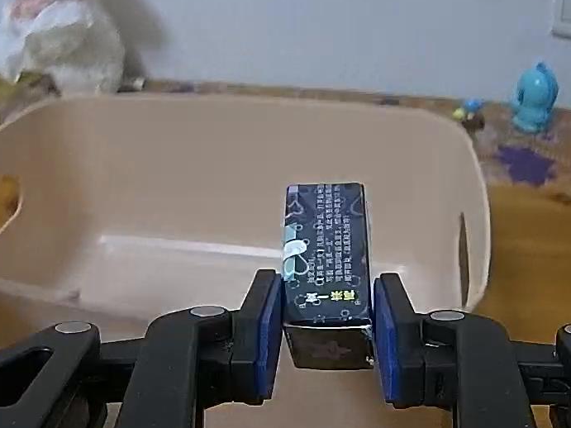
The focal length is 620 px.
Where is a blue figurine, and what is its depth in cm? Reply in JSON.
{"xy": [537, 90], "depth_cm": 61.1}
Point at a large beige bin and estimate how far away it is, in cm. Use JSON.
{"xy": [151, 202], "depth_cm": 43.3}
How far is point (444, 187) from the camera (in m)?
0.372
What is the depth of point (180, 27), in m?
0.735
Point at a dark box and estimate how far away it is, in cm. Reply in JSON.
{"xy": [325, 228], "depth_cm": 14.0}
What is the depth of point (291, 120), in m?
0.394
